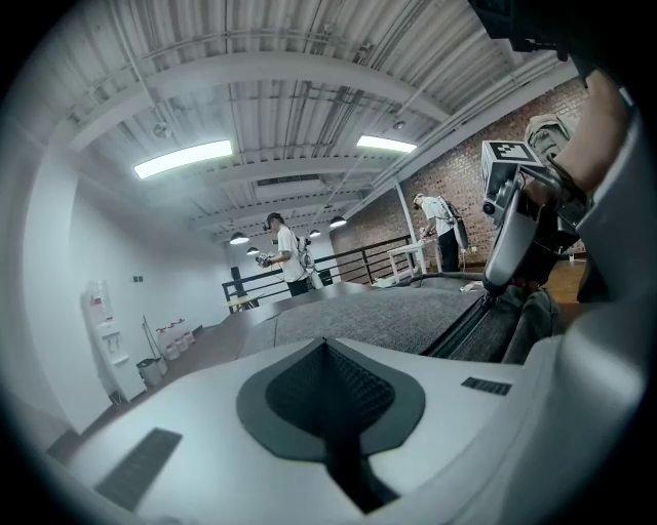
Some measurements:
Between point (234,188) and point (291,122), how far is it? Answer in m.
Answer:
2.010 m
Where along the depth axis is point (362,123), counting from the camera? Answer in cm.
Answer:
214.1 cm
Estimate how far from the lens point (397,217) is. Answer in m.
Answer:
4.115 m
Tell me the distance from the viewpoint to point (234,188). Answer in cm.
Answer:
304.7 cm
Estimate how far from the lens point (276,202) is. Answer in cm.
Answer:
433.4 cm
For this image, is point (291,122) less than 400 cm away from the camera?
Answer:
Yep
